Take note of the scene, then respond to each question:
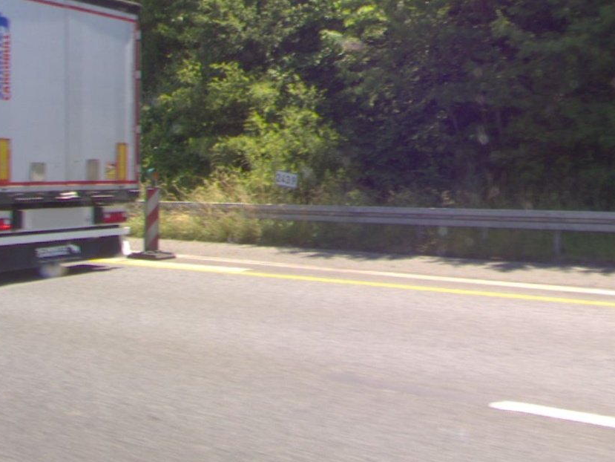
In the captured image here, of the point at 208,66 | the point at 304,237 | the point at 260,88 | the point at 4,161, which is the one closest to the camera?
the point at 4,161

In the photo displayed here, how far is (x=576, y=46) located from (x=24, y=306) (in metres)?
10.0

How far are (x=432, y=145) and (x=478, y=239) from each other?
5.89 meters

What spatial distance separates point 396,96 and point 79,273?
9.35 meters

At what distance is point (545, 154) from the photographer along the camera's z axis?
17084 millimetres

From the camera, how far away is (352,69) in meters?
19.3

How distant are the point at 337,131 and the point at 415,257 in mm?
7048

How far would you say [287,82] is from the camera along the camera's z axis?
1974 centimetres

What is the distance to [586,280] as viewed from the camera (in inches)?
371

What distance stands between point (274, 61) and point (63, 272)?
11.1m

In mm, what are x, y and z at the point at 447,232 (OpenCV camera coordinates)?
(2580, 43, 13207)

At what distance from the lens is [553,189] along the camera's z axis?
15.6 meters

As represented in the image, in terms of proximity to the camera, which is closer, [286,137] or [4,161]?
[4,161]

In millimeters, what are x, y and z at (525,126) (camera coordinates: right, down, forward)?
(4588, -2087, 14784)

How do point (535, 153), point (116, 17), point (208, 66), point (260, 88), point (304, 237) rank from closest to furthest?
point (116, 17), point (304, 237), point (535, 153), point (260, 88), point (208, 66)

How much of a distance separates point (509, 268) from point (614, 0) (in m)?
6.52

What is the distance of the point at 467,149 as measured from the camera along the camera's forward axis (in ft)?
55.2

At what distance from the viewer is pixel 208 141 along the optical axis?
19779mm

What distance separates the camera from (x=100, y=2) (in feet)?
34.9

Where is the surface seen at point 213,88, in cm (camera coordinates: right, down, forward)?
(-253, -377, 2032)

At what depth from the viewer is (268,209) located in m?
15.7

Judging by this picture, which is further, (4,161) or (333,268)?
(333,268)

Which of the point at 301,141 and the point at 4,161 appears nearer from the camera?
the point at 4,161
